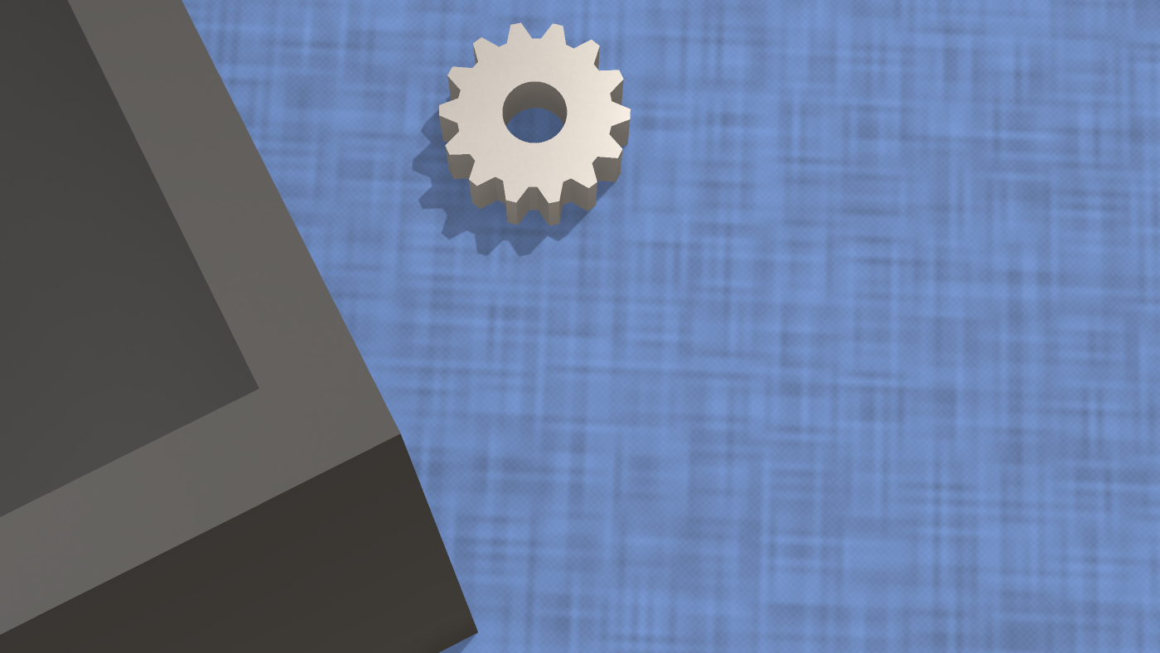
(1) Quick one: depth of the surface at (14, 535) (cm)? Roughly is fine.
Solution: 23 centimetres.
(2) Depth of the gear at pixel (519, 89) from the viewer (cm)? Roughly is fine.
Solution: 45 centimetres.
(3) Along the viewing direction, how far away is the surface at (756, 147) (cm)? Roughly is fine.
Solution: 47 centimetres.
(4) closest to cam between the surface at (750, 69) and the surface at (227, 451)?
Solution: The surface at (227, 451).
